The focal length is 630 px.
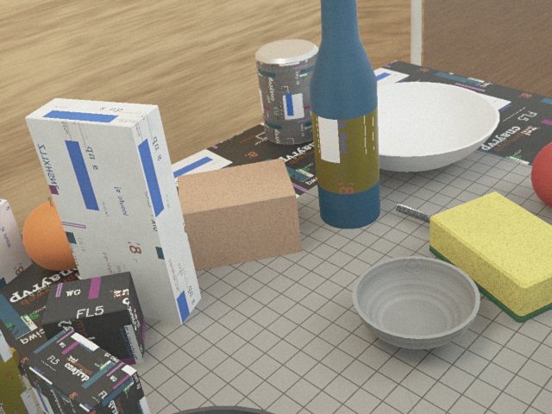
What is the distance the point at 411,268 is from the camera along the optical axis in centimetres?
51.4

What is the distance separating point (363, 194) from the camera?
589 millimetres

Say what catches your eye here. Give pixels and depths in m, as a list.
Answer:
- sponge [498,253]: 0.494 m
- box [118,198]: 0.465 m
- bowl [430,124]: 0.756 m

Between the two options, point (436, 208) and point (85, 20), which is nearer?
point (436, 208)

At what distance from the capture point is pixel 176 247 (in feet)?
1.626

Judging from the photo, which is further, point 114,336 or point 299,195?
point 299,195

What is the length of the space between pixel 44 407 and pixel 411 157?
1.299 feet

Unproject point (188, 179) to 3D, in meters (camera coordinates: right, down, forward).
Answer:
(-0.082, -0.025, 0.594)

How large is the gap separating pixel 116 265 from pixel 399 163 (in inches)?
11.66

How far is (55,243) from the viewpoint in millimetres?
565

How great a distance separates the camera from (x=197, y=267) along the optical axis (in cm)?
57.6

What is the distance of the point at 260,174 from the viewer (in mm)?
587

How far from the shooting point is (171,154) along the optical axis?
0.892 m

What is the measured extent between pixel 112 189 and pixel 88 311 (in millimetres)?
90

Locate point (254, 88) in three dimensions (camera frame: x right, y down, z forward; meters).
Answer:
(-0.032, -0.178, 0.950)

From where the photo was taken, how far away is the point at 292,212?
561 millimetres

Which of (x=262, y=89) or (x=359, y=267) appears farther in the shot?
(x=262, y=89)
